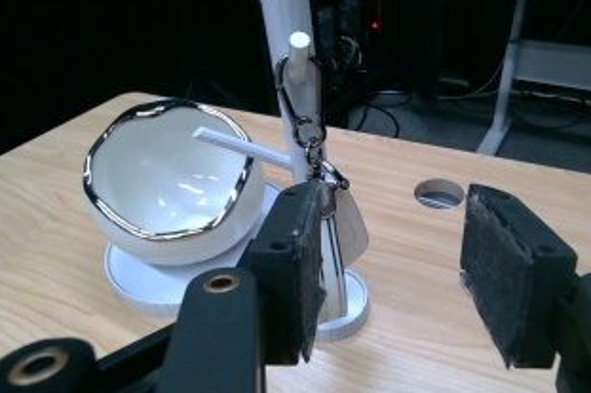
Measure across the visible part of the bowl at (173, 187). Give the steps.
Actual size ≈ 12.9 cm
Opposite edges: (135, 106), (210, 257)
Size in pixels = √((210 − 135)² + (257 − 106)²) = 169 px
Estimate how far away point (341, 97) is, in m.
1.807
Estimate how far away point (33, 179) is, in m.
0.487
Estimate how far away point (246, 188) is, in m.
0.309
